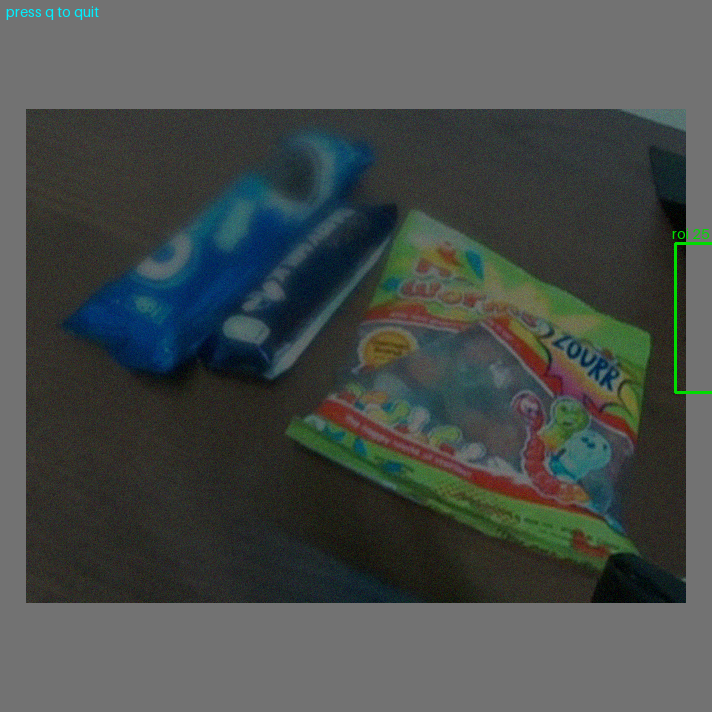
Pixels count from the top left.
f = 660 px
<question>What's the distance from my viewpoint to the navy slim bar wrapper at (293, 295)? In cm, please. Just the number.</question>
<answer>28.4</answer>
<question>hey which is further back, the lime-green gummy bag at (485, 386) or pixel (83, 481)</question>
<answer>lime-green gummy bag at (485, 386)</answer>
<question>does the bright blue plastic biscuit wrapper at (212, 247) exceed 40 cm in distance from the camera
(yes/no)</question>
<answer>No</answer>
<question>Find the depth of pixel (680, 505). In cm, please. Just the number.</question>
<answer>30.0</answer>
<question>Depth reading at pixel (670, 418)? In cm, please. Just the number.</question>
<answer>33.4</answer>
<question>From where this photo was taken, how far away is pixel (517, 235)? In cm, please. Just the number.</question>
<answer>40.6</answer>
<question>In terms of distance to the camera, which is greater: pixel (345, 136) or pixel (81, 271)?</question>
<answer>pixel (345, 136)</answer>
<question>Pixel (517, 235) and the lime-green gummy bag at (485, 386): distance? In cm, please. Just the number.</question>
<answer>15.6</answer>
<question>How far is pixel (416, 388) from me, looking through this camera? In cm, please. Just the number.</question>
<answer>27.1</answer>
